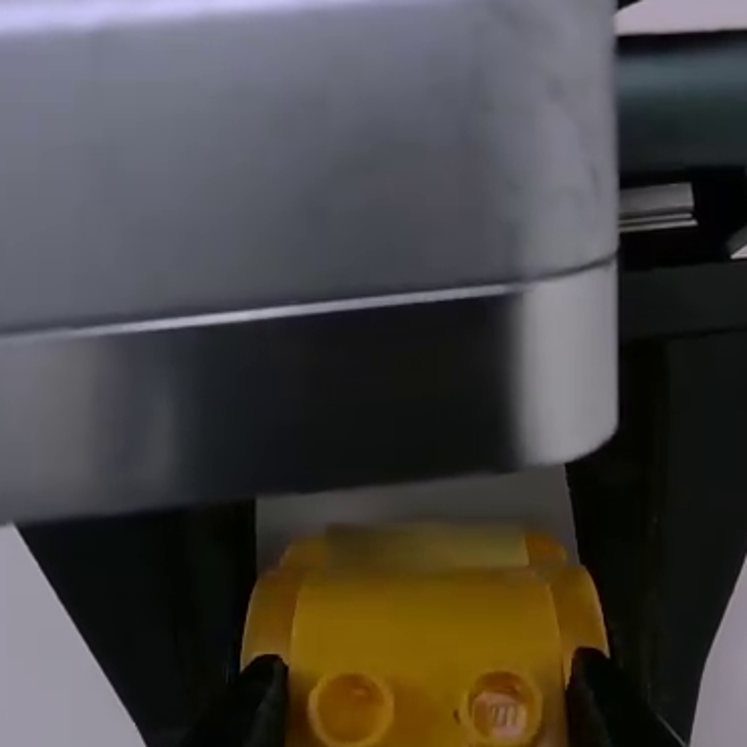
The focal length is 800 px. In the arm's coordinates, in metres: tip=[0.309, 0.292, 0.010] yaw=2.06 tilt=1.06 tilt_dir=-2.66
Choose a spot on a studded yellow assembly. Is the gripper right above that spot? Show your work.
Studded yellow assembly: pixel (427, 643)
Going straight down, the gripper lands at: (434, 699)
Offset right in the picture: about -0.001 m
Offset up in the picture: about 0.005 m
Picture right, in the arm's axes = (cos(yaw), sin(yaw)) = (cos(2.06), sin(2.06)) = (-0.470, 0.883)
Picture up, in the arm's axes = (-sin(yaw), cos(yaw)) = (-0.883, -0.470)
Move = offset right * picture right + offset up * picture up = -0.001 * (-0.470, 0.883) + 0.005 * (-0.883, -0.470) = (-0.004, -0.003) m
Goal = tip + move = (0.309, 0.292) + (-0.004, -0.003) = (0.305, 0.289) m
Distance to move = sqrt((-0.004)^2 + (-0.003)^2) = 0.005 m
Lined up (within 0.02 m)? 0.005 < 0.02, so yes
